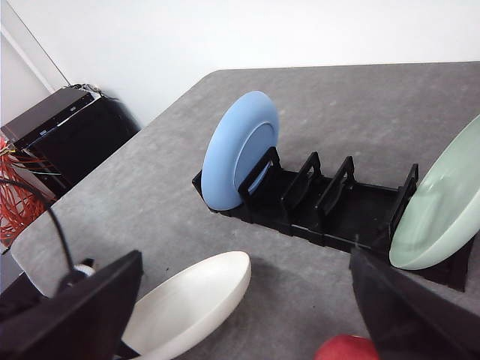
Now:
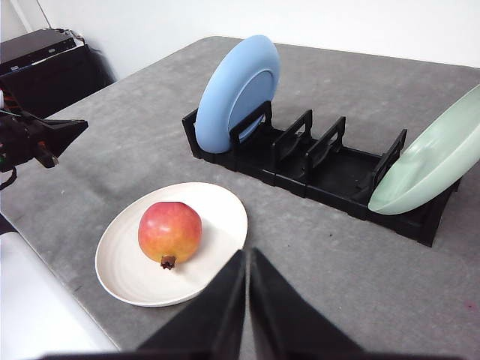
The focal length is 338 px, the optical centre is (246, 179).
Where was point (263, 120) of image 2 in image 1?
[271, 164]
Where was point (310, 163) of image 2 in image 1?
[321, 213]
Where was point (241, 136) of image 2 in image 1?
[250, 188]
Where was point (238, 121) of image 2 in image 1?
[244, 175]
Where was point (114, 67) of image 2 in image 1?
[133, 112]
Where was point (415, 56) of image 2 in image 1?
[422, 59]
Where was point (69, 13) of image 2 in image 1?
[82, 69]
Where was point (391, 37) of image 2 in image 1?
[393, 44]
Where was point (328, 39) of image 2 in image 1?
[328, 56]
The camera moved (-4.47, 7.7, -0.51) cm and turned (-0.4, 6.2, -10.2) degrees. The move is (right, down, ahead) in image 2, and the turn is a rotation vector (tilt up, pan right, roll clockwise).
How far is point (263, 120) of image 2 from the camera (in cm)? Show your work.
Match in image 1: (271, 164)
Lens distortion: small
Without the rotation = (271, 164) rotated by (0.4, -6.2, 10.2) degrees = (237, 163)
Disparity in y = 163 - 120 = 43 px
Pixels from centre = 163 - 179 = -16 px
Depth = (focal length * move down - pixels from centre * move ahead) / disparity = (338 * 7.7 - (-16) * (-0.51)) / 43 = (2602.6 - 8.16) / 43 = 2594.44 / 43 = 60.3 cm
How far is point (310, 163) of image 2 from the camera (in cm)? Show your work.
Match in image 1: (321, 213)
Lens distortion: small
Without the rotation = (321, 213) rotated by (0.4, -6.2, 10.2) degrees = (277, 219)
Disparity in y = 219 - 163 = 56 px
Pixels from centre = 219 - 179 = 40 px
Depth = (focal length * move down - pixels from centre * move ahead) / disparity = (338 * 7.7 - 40 * (-0.51)) / 56 = (2602.6 - (-20.4)) / 56 = 2623 / 56 = 46.8 cm
